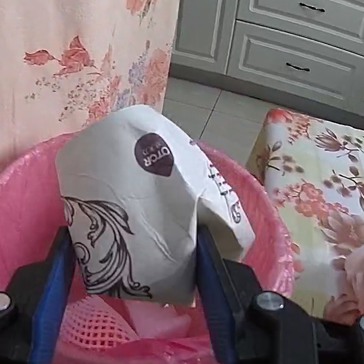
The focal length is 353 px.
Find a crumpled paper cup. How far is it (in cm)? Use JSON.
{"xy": [136, 207], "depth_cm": 10.6}
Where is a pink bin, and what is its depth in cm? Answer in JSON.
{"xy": [22, 207], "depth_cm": 31.2}
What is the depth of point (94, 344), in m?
0.284
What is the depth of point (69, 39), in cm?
35.6
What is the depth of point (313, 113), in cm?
174.3
